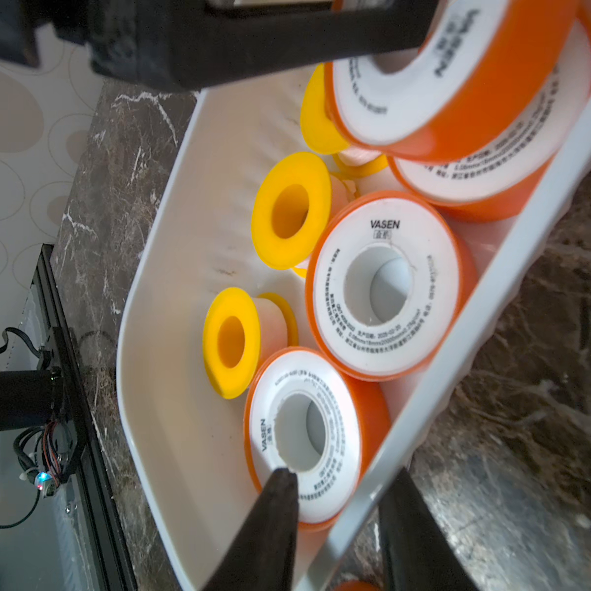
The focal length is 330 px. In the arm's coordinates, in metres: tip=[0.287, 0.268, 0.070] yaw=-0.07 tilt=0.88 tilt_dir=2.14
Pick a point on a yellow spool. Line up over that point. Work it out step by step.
Yellow spool: at (248, 325)
Spot straight below the gripper: (420, 444)
Error right in the picture ≈ -0.083 m
Error up in the picture ≈ 0.050 m
Picture right, in the arm's axes = (cos(yaw), sin(yaw)) = (cos(-0.07), sin(-0.07)) = (0.998, -0.070)
Picture up, in the arm's axes = (-sin(yaw), cos(yaw)) = (0.070, 0.998)
Move = error right × picture right + error up × picture up = -0.083 × (0.998, -0.070) + 0.050 × (0.070, 0.998) = (-0.079, 0.056) m
Target = tip + move = (0.287, 0.268) + (-0.079, 0.056) = (0.208, 0.324) m
Distance to move = √((-0.079)² + 0.056²) = 0.097 m
Lined up before moving (within 0.02 m)? 0.097 ≥ 0.02, so no
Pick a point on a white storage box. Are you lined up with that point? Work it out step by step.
White storage box: at (182, 425)
Spot straight below the gripper: (420, 444)
Error right in the picture ≈ -0.117 m
Error up in the picture ≈ 0.001 m
Picture right, in the arm's axes = (cos(yaw), sin(yaw)) = (cos(-0.07), sin(-0.07)) = (0.998, -0.070)
Picture up, in the arm's axes = (-sin(yaw), cos(yaw)) = (0.070, 0.998)
Move = error right × picture right + error up × picture up = -0.117 × (0.998, -0.070) + 0.001 × (0.070, 0.998) = (-0.117, 0.009) m
Target = tip + move = (0.287, 0.268) + (-0.117, 0.009) = (0.170, 0.277) m
Distance to move = √((-0.117)² + 0.009²) = 0.117 m
Lined up (within 0.02 m)? 0.117 ≥ 0.02, so no
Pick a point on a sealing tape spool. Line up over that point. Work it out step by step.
Sealing tape spool: at (393, 274)
Spot straight below the gripper: (420, 444)
Error right in the picture ≈ -0.004 m
Error up in the picture ≈ 0.068 m
Picture right, in the arm's axes = (cos(yaw), sin(yaw)) = (cos(-0.07), sin(-0.07)) = (0.998, -0.070)
Picture up, in the arm's axes = (-sin(yaw), cos(yaw)) = (0.070, 0.998)
Move = error right × picture right + error up × picture up = -0.004 × (0.998, -0.070) + 0.068 × (0.070, 0.998) = (0.001, 0.068) m
Target = tip + move = (0.287, 0.268) + (0.001, 0.068) = (0.288, 0.336) m
Distance to move = √(0.001² + 0.068²) = 0.068 m
Lined up before moving (within 0.02 m)? 0.068 ≥ 0.02, so no
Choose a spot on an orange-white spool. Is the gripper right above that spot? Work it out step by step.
Orange-white spool: at (429, 112)
Spot straight below the gripper: (420, 444)
Error right in the picture ≈ 0.036 m
Error up in the picture ≈ 0.088 m
Picture right, in the arm's axes = (cos(yaw), sin(yaw)) = (cos(-0.07), sin(-0.07)) = (0.998, -0.070)
Picture up, in the arm's axes = (-sin(yaw), cos(yaw)) = (0.070, 0.998)
Move = error right × picture right + error up × picture up = 0.036 × (0.998, -0.070) + 0.088 × (0.070, 0.998) = (0.042, 0.085) m
Target = tip + move = (0.287, 0.268) + (0.042, 0.085) = (0.329, 0.353) m
Distance to move = √(0.042² + 0.085²) = 0.095 m
Lined up (within 0.02 m)? 0.095 ≥ 0.02, so no
